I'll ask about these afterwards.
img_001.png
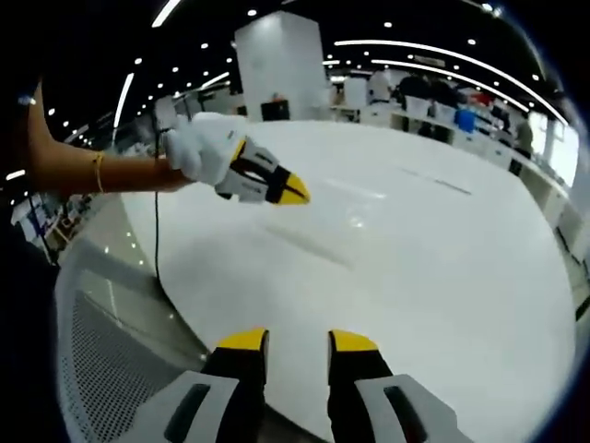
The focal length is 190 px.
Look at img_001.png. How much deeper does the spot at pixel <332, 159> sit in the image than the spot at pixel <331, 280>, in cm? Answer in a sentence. Relative to the spot at pixel <331, 280>, the spot at pixel <332, 159> is further back by 31.4 centimeters.
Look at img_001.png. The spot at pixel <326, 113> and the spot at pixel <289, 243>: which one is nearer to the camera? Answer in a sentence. The spot at pixel <326, 113> and the spot at pixel <289, 243> differ in depth, and the closer of them is the spot at pixel <289, 243>.
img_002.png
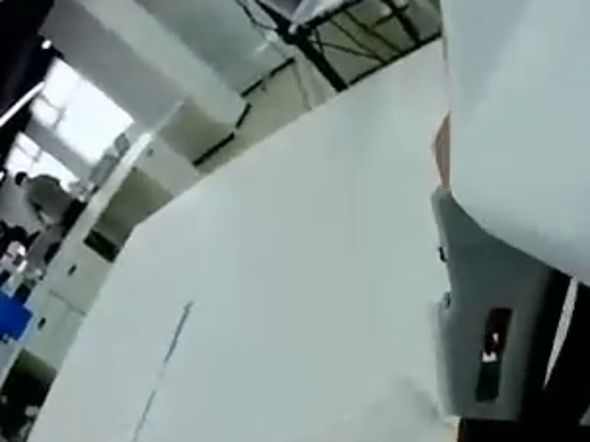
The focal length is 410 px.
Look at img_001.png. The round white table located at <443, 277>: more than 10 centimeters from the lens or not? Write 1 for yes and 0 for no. 1
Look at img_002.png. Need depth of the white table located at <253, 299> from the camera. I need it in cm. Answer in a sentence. The white table located at <253, 299> appears at a camera distance of 54.3 centimeters.
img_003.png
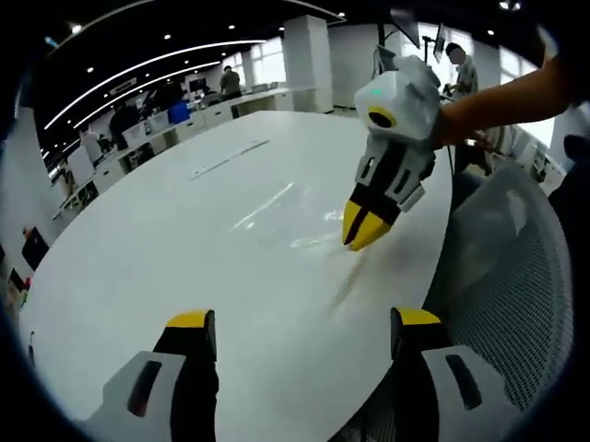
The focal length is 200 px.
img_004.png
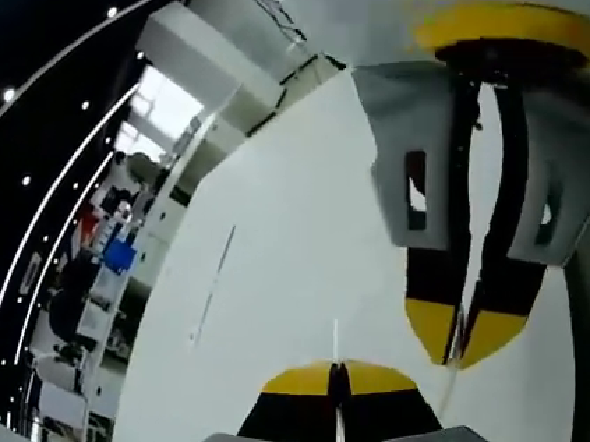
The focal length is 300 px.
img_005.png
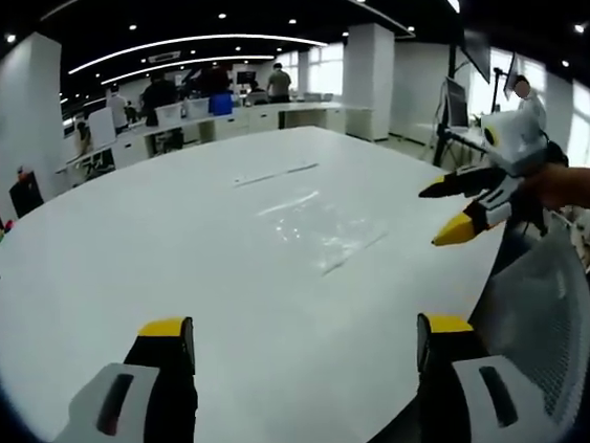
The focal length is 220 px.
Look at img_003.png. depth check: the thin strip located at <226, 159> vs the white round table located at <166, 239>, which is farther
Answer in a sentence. Between the thin strip located at <226, 159> and the white round table located at <166, 239>, the one lying at greater depth is the thin strip.
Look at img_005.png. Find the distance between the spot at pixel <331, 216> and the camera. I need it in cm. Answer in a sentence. The distance between the lens and the spot at pixel <331, 216> is 45.7 centimeters.
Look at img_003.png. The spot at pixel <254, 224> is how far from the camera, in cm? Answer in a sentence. The camera sees the spot at pixel <254, 224> at a depth of 32.1 centimeters.
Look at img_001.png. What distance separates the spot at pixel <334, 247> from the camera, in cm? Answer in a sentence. The distance between the lens and the spot at pixel <334, 247> is 28.5 centimeters.
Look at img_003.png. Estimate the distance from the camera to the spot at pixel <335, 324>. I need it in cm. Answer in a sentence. As far as I can tell, the spot at pixel <335, 324> is 18.8 centimeters from the camera.
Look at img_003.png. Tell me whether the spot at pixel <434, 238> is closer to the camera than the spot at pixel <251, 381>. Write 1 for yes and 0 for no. 0
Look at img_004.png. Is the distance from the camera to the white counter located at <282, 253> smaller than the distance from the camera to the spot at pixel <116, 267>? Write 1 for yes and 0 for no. 1
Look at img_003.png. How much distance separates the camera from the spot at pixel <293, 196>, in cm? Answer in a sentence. In camera coordinates, the spot at pixel <293, 196> has a depth of 37.2 centimeters.
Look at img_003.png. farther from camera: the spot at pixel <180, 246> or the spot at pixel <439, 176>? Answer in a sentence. Comparing the spot at pixel <439, 176> and the spot at pixel <180, 246>, the more distant object is the spot at pixel <439, 176>.
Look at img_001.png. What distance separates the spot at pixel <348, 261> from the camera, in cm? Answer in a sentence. Along the camera's viewing axis, the spot at pixel <348, 261> is 26.1 centimeters out.
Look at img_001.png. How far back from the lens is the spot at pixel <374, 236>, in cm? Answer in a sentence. Seen from the camera, the spot at pixel <374, 236> lies at a depth of 29.2 centimeters.
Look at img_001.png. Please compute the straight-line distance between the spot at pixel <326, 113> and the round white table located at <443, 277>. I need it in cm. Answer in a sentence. Going straight from the spot at pixel <326, 113> to the round white table located at <443, 277> covers 308.4 centimeters.
